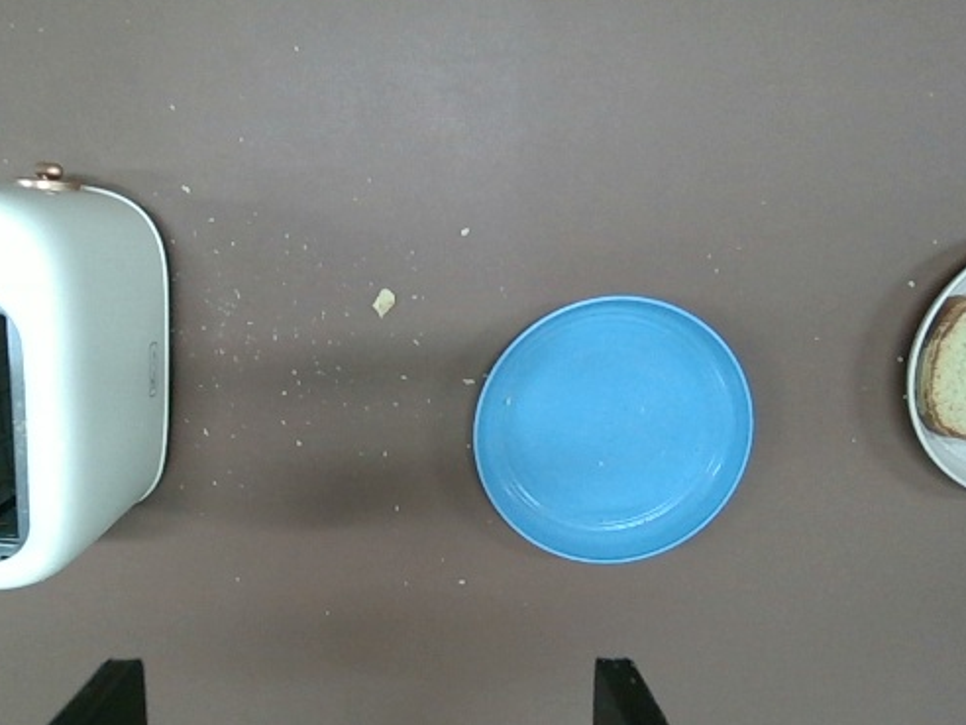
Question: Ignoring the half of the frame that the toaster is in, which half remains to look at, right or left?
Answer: right

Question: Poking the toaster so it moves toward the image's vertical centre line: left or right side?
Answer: left

